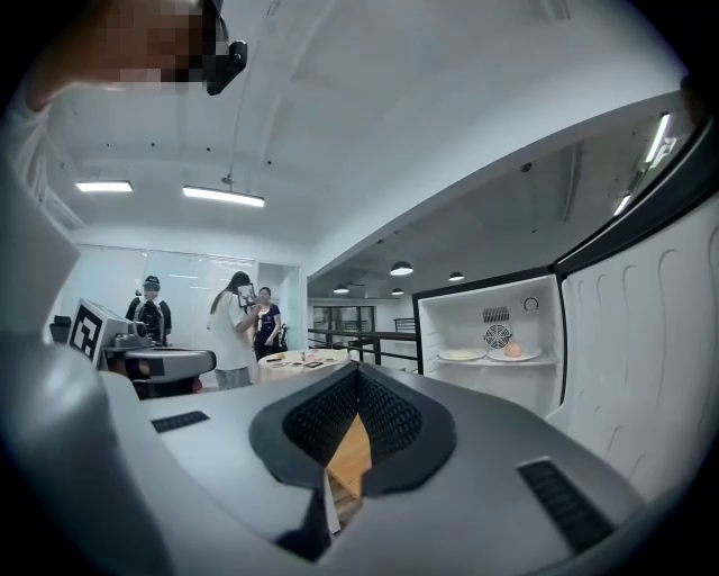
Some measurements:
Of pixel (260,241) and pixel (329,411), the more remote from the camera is pixel (260,241).
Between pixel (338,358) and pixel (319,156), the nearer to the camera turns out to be pixel (338,358).
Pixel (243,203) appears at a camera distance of 2008 mm.
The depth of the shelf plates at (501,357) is 355 mm.
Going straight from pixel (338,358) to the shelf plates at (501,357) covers 1497 mm.
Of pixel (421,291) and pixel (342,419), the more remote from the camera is pixel (421,291).
